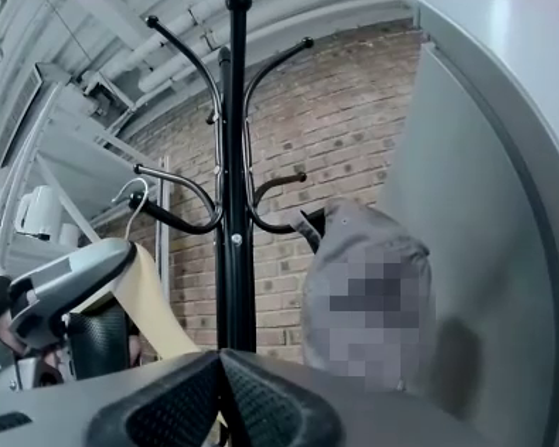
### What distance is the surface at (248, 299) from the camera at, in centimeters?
25.8 cm

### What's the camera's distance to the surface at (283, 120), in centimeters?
95.5 cm

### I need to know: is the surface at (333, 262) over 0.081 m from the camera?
Yes

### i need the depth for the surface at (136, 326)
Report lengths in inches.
5.0 in

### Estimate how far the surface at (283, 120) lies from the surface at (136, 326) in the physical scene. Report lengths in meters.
0.998 m

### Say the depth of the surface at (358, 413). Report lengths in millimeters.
51 mm

